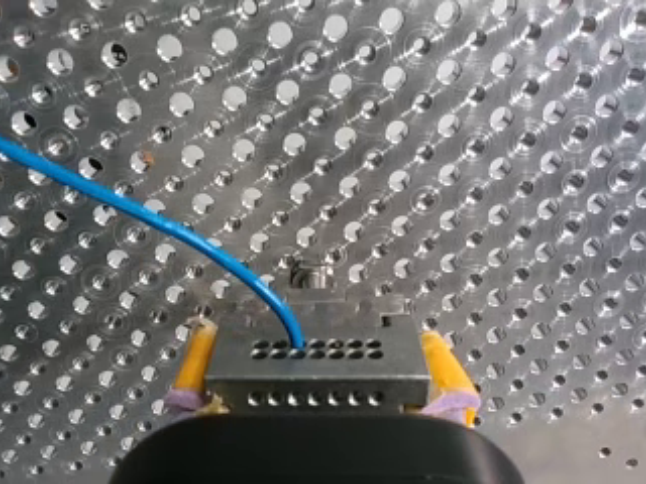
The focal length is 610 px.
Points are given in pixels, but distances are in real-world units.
Prompt: Say how far the spot at (632, 319) is from the spot at (542, 366).
Response: 1.8 inches

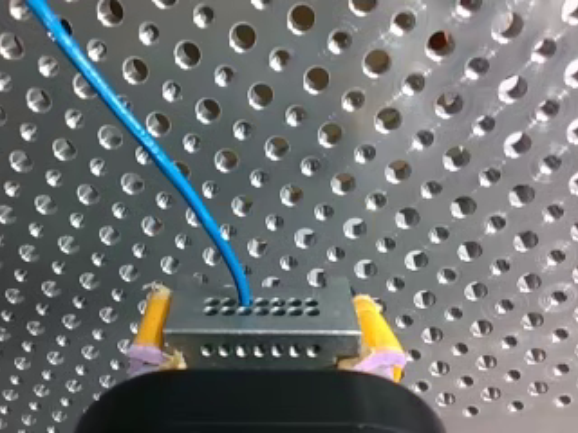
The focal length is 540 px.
Prompt: Say how far the spot at (382, 276) is from the connector at (259, 327).
Response: 4.9 inches

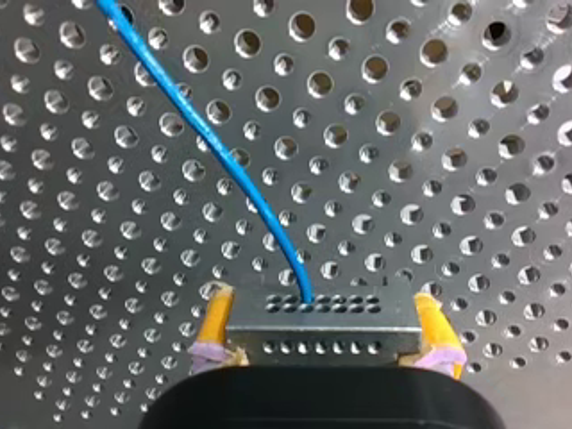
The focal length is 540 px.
Prompt: Say how far the spot at (456, 233) is from the perforated tabletop at (515, 179).
Response: 1.2 inches

